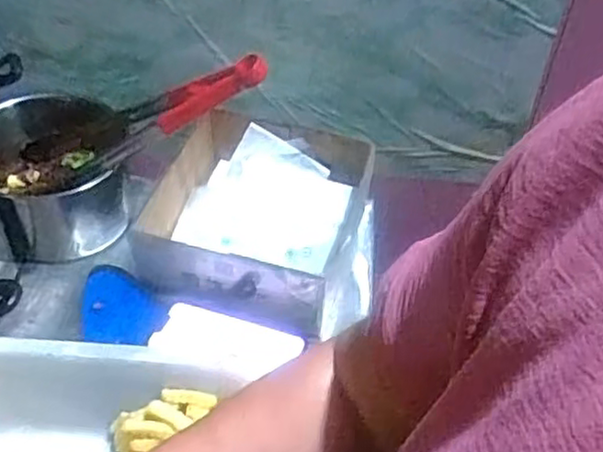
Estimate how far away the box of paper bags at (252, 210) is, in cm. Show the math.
Edge pixels: (127, 239), (368, 239)
Actual size: about 27.2 cm
Apparent size = 368 - 127 = 241 px
Focal length: about 680 px
Depth = focal length * actual size / apparent size = 680 * 27.2 / 241 = 76.7 cm
